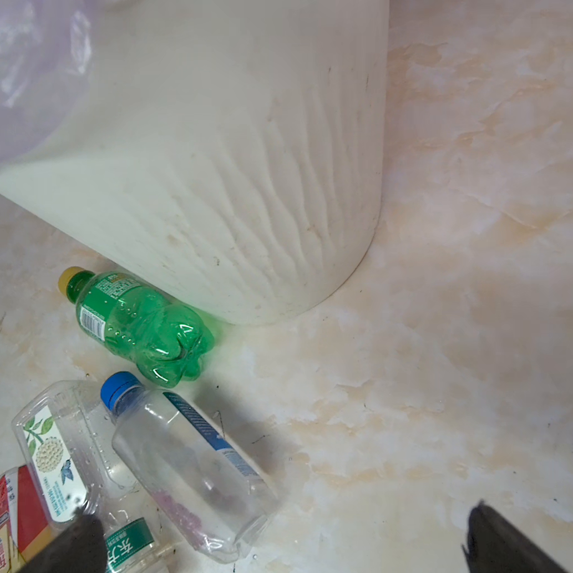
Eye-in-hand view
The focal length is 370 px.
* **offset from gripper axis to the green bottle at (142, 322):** 107 mm to the left, then 47 mm down
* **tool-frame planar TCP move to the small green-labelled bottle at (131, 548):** 103 mm to the left, then 163 mm down
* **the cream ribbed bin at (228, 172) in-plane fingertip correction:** 21 mm to the left, then 68 mm up
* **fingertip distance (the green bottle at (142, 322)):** 228 mm
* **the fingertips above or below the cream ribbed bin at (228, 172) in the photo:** below
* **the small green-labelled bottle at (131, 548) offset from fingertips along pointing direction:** 102 mm
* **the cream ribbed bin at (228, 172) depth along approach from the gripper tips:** 98 mm
